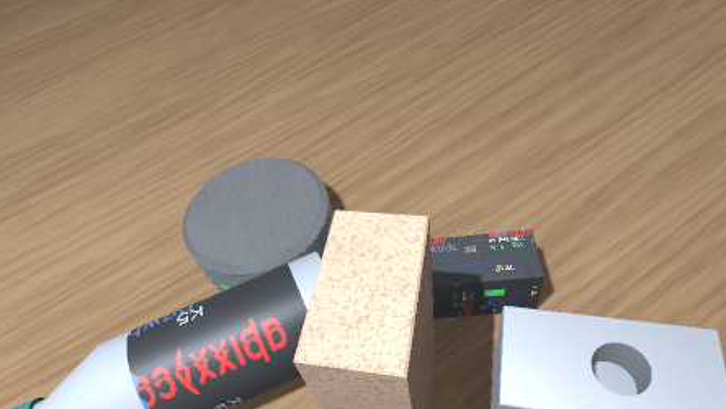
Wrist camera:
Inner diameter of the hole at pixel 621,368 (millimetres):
21
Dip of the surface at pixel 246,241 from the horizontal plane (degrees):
0
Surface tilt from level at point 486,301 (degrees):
90
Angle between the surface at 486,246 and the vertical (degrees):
90
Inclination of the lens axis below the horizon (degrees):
49
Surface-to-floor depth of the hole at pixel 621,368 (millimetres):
18
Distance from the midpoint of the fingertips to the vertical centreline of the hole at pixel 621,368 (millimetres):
109
